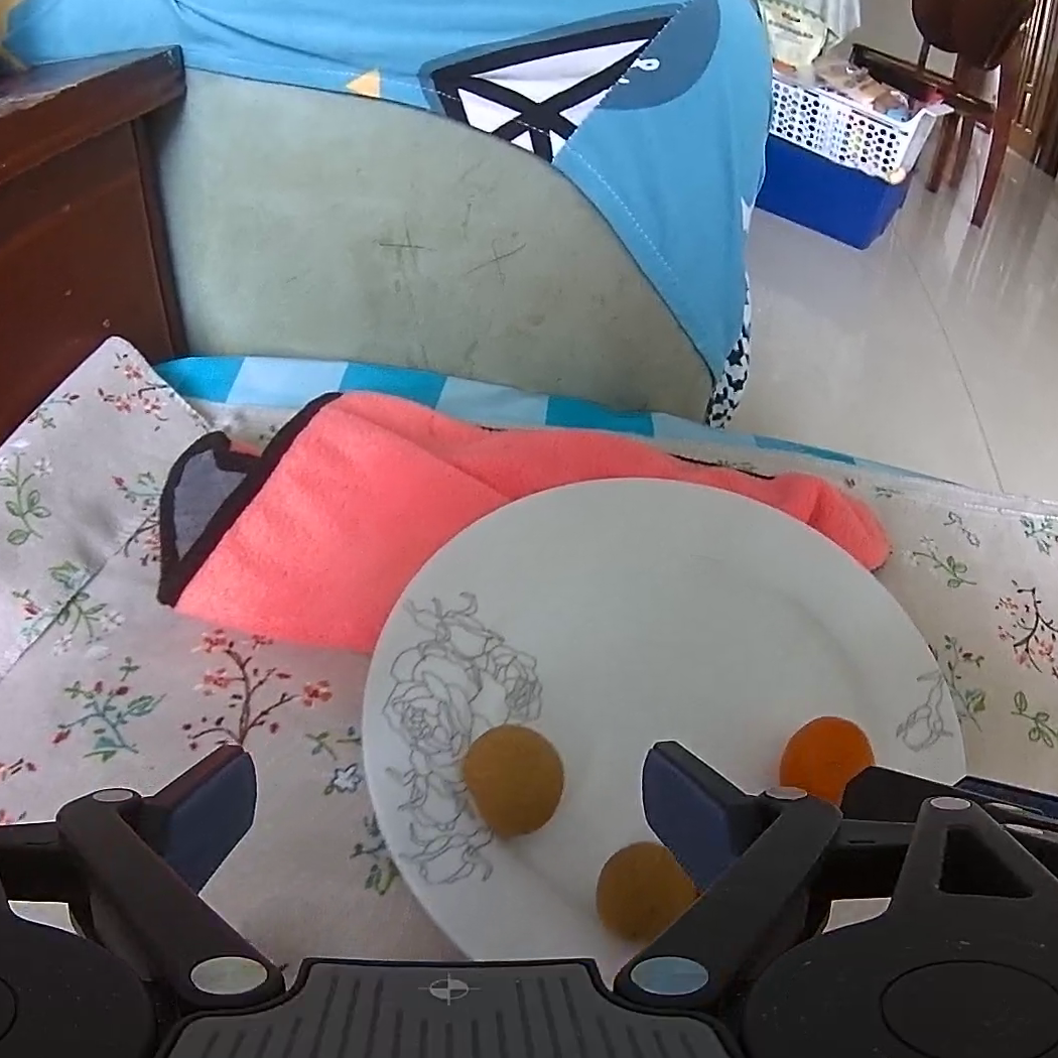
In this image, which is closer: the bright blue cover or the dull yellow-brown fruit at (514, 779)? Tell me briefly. the dull yellow-brown fruit
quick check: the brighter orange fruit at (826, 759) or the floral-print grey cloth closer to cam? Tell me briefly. Looks like the brighter orange fruit.
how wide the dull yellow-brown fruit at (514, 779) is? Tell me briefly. It's about 0.027 m across.
